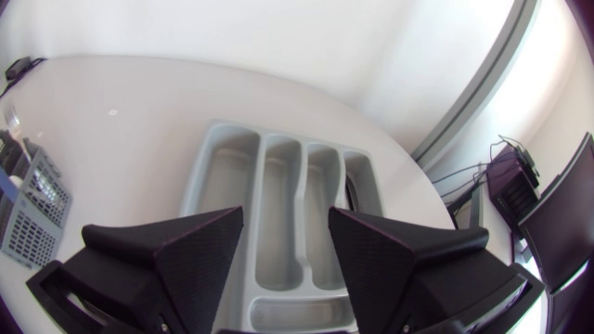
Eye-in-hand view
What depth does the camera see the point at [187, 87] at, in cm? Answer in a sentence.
The distance from the camera to the point at [187, 87] is 44.1 centimeters.
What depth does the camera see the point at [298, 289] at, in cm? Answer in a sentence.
The point at [298, 289] appears at a camera distance of 19.6 centimeters.
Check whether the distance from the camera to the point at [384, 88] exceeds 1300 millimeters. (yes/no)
No.
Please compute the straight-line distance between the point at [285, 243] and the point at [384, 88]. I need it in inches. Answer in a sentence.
Taking depth into account, the point at [285, 243] and the point at [384, 88] are 22.7 inches apart.
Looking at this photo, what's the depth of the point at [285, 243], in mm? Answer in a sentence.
Seen from the camera, the point at [285, 243] lies at a depth of 270 millimeters.
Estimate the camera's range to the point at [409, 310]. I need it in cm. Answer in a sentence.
Along the camera's viewing axis, the point at [409, 310] is 4.2 centimeters out.
